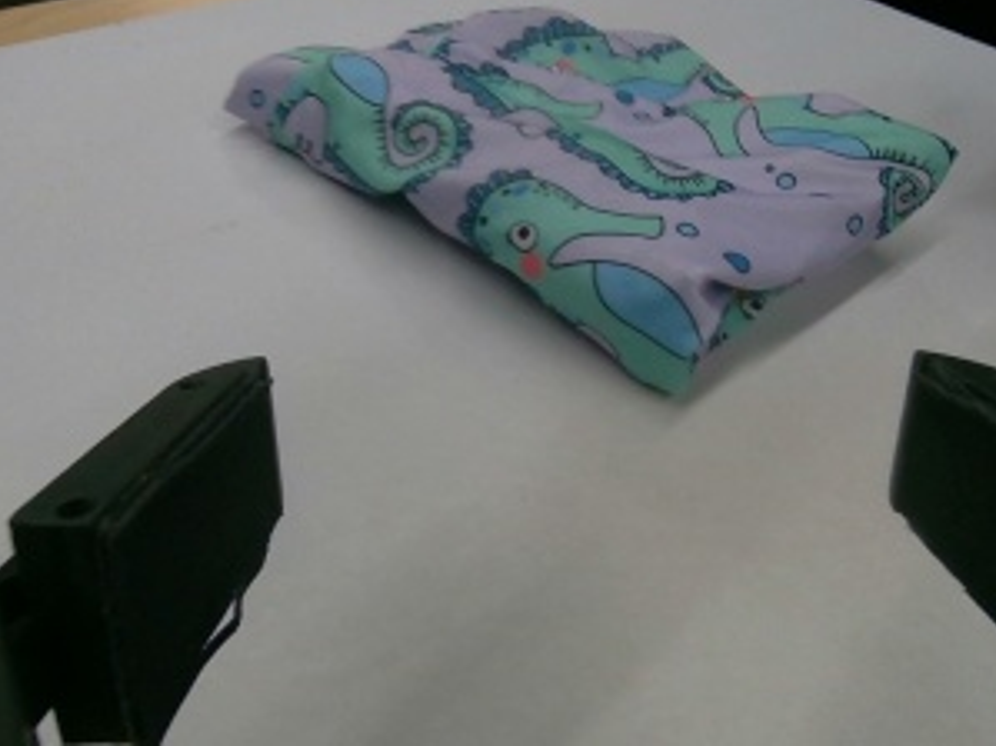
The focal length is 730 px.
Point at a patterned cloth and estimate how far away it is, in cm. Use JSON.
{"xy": [661, 191], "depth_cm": 22.1}
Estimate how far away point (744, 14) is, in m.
0.423
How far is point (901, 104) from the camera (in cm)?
36.1
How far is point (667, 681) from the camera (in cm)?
15.9
